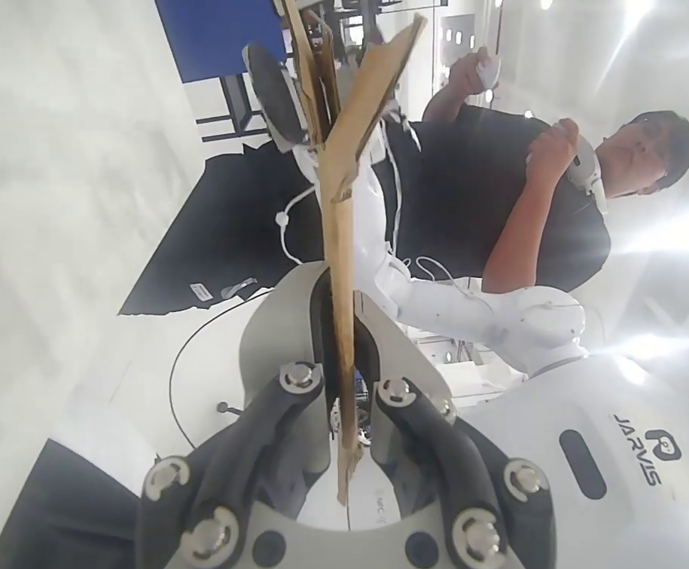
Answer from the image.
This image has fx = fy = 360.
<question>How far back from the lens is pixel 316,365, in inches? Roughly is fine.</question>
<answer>roughly 4 inches</answer>
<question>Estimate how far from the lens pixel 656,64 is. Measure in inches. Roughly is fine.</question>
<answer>roughly 164 inches</answer>
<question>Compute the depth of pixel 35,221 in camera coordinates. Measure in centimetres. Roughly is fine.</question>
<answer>roughly 25 centimetres</answer>
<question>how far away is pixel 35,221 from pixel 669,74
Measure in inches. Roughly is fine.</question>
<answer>roughly 242 inches</answer>
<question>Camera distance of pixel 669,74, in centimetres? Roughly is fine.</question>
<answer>roughly 407 centimetres</answer>
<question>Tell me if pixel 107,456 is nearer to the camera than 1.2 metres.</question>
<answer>yep</answer>
